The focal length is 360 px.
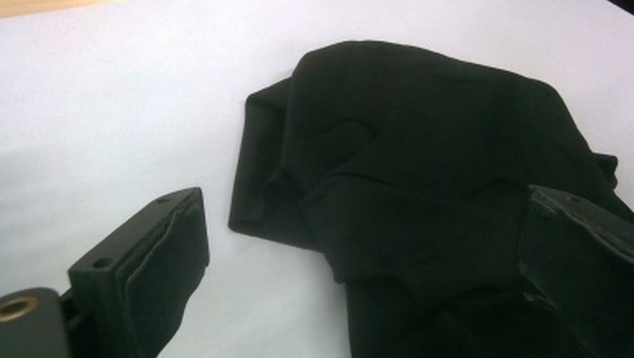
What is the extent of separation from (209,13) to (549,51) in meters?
0.314

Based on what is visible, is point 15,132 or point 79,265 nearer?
point 79,265

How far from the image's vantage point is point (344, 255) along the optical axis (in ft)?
0.576

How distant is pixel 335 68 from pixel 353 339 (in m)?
0.164

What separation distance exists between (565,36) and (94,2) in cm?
45.0

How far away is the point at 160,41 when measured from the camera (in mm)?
268

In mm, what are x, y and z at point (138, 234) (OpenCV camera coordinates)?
(-35, 11, 72)

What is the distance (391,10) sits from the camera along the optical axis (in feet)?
1.109

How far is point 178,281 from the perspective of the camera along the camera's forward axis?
8.0 cm

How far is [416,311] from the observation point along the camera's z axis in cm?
16.2

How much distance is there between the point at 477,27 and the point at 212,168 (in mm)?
291

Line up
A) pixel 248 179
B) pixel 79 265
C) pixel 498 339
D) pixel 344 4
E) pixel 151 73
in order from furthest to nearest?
pixel 344 4, pixel 151 73, pixel 248 179, pixel 498 339, pixel 79 265

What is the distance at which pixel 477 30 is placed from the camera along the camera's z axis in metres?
0.339

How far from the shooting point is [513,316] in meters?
0.167

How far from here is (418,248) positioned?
0.178 metres

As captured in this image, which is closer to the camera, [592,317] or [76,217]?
[592,317]

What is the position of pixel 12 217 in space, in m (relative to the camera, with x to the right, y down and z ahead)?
(-0.150, 0.019, 0.178)

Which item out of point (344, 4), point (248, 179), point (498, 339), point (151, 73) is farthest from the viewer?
point (344, 4)

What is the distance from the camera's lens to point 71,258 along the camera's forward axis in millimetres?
170

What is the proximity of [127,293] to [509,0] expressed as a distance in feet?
1.500

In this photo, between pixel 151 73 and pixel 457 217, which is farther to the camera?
pixel 151 73

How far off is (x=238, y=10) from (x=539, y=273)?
0.986 feet

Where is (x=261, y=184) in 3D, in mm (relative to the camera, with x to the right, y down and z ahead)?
(-31, 3, 204)
